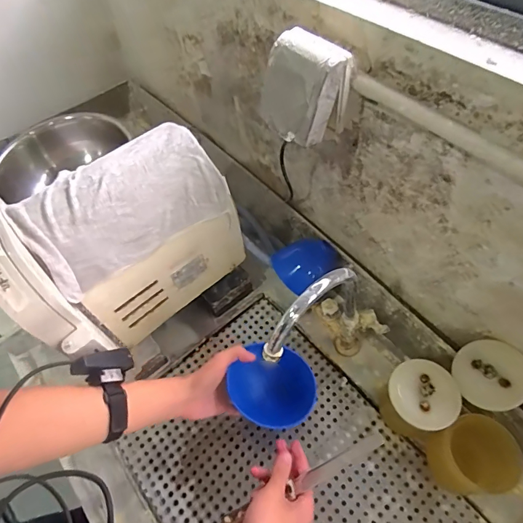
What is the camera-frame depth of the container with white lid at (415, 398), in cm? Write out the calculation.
Opposite edges: (380, 398), (462, 398)
Physical size parallel to the image plane ≈ 13.3 cm
Size in pixels = 462 − 380 = 82 px
Focal length ≈ 380 px
Distance from the camera = focal length × physical size ÷ size in pixels = 380 × 13.3 ÷ 82 = 61.6 cm
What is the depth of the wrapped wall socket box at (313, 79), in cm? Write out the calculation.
Opposite edges: (315, 34), (294, 142)
Physical size parallel to the image plane ≈ 14.1 cm
Size in pixels = √((315 − 294)² + (142 − 34)²) = 110 px
Distance from the camera = focal length × physical size ÷ size in pixels = 380 × 14.1 ÷ 110 = 48.7 cm
